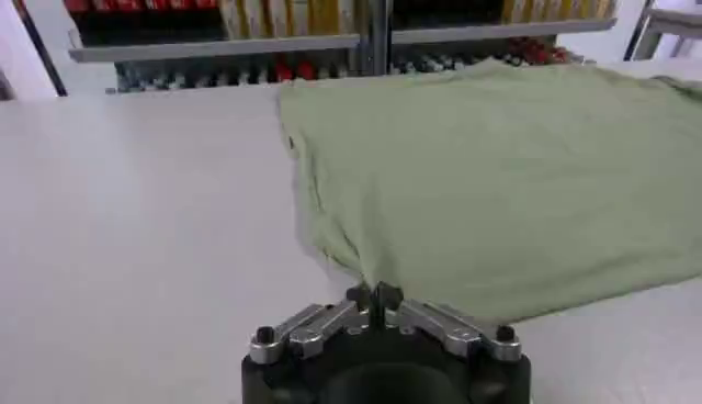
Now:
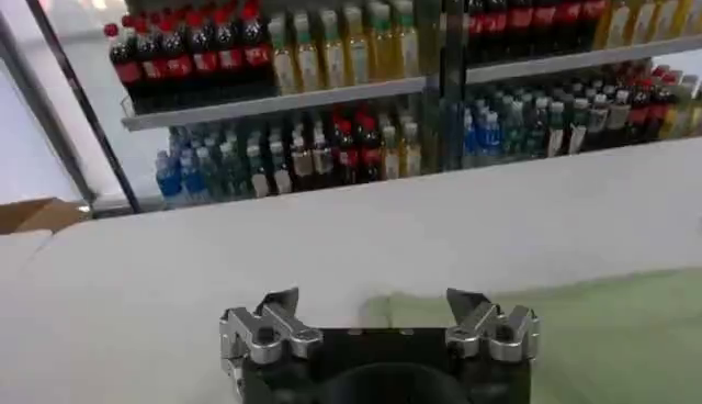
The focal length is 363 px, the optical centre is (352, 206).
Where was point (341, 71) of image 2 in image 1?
[284, 23]
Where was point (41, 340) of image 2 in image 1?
[32, 149]
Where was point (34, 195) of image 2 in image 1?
out of view
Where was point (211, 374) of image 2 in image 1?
[158, 159]
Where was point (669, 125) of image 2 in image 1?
hidden
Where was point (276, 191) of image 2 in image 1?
hidden
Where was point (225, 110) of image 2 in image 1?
[174, 49]
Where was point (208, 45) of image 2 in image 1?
out of view
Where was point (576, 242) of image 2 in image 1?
[410, 111]
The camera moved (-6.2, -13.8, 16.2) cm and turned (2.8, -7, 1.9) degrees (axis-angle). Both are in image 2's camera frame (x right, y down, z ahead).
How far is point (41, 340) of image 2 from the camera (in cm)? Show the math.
Same point in image 1: (32, 149)
Lens distortion: small
Without the rotation = (32, 149) rotated by (-2.8, 7, -1.9) degrees = (104, 180)
Shift in y = 180 - 340 = -160 px
Pixels from centre = 180 - 206 = -26 px
Depth = (focal length * move down - pixels from centre * move ahead) / shift = (363 * (-13.8) - (-26) * 16.2) / (-160) = (-5009.4 - (-421.2)) / (-160) = -4588.2 / (-160) = 28.7 cm
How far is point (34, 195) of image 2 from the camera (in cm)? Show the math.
Same point in image 1: out of view, so can't triangulate
Estimated depth ≈ 177.1 cm
